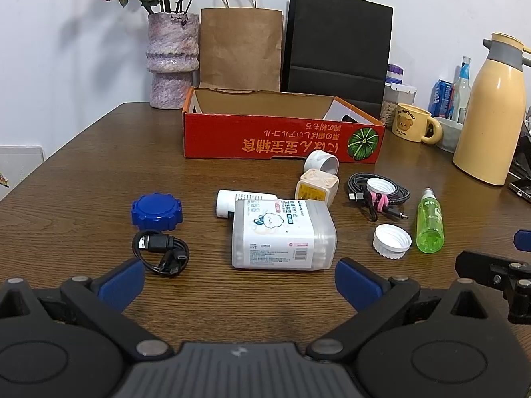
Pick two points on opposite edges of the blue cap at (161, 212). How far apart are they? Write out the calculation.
Actual size ≈ 5.0 cm
Endpoints: (131, 212), (182, 212)
Apparent size = 182 − 131 = 51 px
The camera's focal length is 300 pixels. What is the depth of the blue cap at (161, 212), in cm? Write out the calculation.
Distance = focal length × actual size ÷ apparent size = 300 × 5.0 ÷ 51 = 29.4 cm
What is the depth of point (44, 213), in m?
0.285
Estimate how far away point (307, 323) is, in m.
0.195
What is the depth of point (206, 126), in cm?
41.2
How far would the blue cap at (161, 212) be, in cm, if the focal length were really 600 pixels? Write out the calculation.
Distance = focal length × actual size ÷ apparent size = 600 × 5.0 ÷ 51 = 58.8 cm
